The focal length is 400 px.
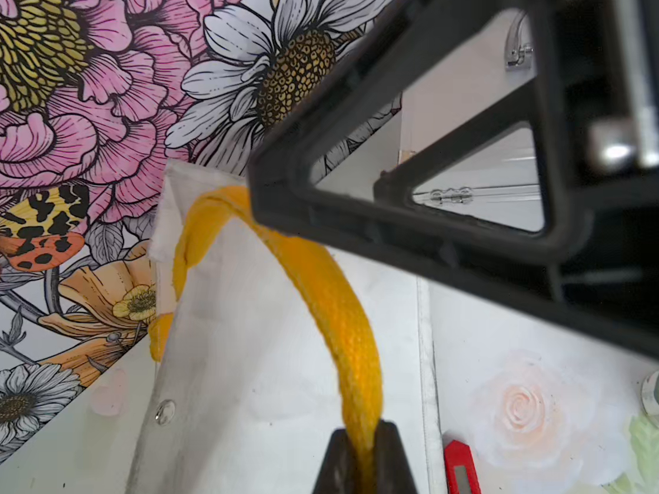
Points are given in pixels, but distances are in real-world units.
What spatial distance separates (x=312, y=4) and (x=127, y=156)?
0.206 m

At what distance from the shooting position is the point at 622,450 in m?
0.296

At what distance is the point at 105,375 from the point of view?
507 millimetres

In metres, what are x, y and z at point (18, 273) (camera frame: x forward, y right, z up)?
(0.370, -0.266, -0.020)

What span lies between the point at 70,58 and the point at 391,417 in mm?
355

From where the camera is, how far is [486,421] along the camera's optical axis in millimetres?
338

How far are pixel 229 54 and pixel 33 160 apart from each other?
16.7cm

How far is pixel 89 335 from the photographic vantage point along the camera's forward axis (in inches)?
18.19

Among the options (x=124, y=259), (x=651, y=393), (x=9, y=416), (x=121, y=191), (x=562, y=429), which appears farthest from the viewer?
(x=9, y=416)

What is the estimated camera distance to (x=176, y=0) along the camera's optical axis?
29.8 centimetres

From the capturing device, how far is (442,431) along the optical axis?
0.348m

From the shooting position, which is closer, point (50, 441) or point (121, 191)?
point (121, 191)

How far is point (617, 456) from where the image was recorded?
0.972ft

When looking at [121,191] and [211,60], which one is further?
[121,191]

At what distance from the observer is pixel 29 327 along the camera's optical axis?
41.4cm

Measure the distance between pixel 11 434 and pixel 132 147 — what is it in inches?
14.41

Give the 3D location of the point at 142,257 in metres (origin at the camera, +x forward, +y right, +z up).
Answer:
(0.433, -0.192, -0.009)

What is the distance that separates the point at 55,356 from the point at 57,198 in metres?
0.195

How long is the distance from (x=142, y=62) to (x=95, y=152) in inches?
3.13

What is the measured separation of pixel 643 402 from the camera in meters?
0.294

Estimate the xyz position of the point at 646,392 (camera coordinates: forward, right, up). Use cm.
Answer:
(28.7, 24.3, -10.4)

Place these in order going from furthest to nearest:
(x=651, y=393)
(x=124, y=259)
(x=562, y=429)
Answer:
(x=124, y=259)
(x=562, y=429)
(x=651, y=393)
